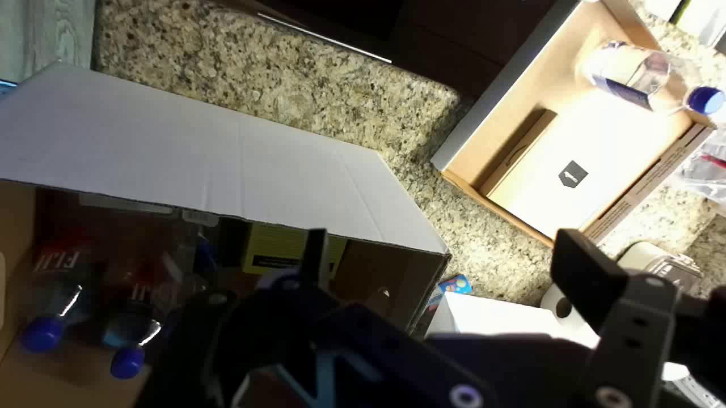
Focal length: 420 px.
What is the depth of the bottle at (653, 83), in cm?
52.9
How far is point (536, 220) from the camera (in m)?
0.736
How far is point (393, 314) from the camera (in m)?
0.460
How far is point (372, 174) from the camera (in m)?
0.496
